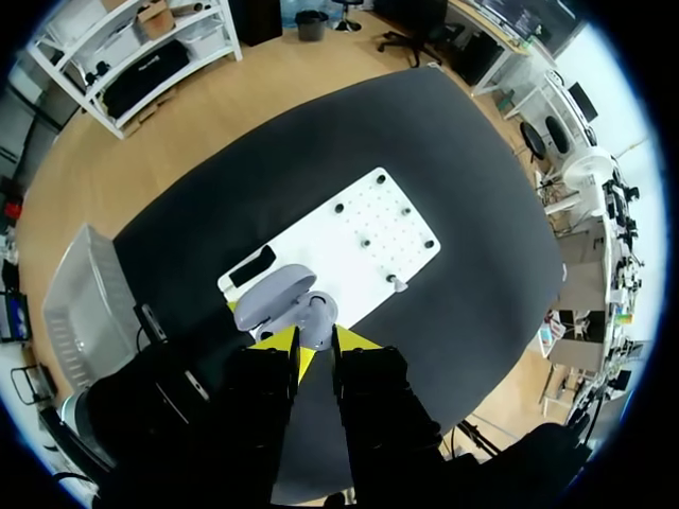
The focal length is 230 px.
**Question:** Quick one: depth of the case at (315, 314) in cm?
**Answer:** 10.5

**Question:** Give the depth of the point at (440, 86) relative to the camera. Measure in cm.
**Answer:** 37.9

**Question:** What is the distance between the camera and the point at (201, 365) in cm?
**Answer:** 27.1

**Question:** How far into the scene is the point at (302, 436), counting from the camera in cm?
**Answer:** 26.3

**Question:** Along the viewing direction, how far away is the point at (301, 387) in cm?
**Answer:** 27.8

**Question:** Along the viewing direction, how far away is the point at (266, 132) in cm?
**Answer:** 32.9

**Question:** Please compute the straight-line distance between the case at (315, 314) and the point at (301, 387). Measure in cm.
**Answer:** 24.4

